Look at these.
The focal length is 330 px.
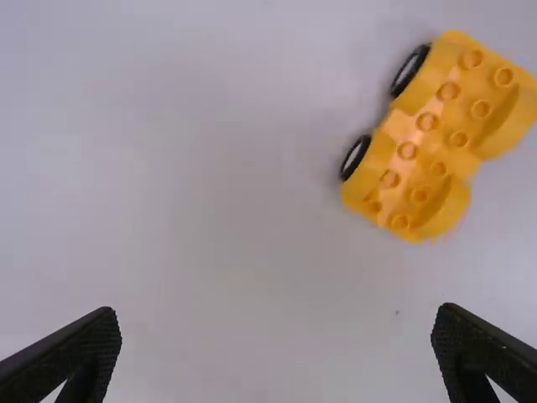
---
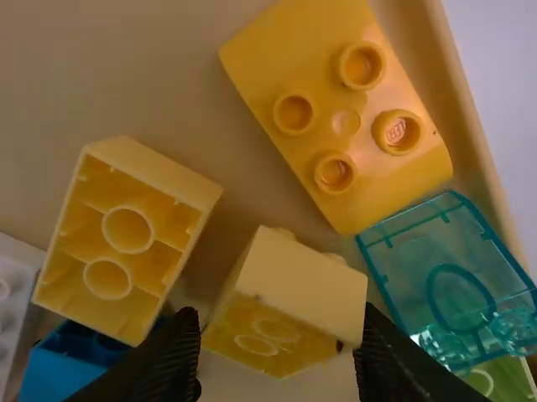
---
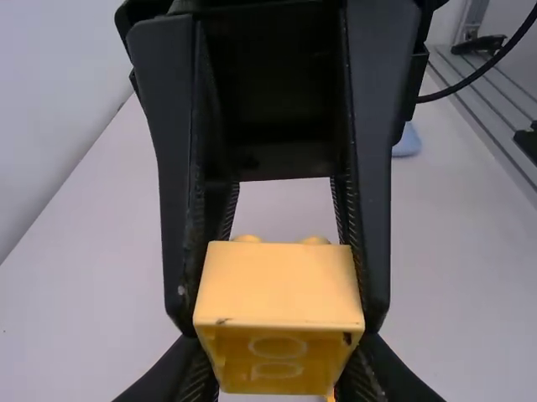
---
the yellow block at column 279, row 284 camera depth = 0.063 m.
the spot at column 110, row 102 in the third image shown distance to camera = 0.684 m.
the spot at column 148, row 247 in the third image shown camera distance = 0.404 m.
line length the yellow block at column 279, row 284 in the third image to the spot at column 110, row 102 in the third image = 0.747 m.
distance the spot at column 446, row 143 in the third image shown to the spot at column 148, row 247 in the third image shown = 0.488 m.
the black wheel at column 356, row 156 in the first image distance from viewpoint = 0.159 m.
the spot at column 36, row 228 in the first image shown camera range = 0.212 m.
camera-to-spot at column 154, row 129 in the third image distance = 0.075 m.
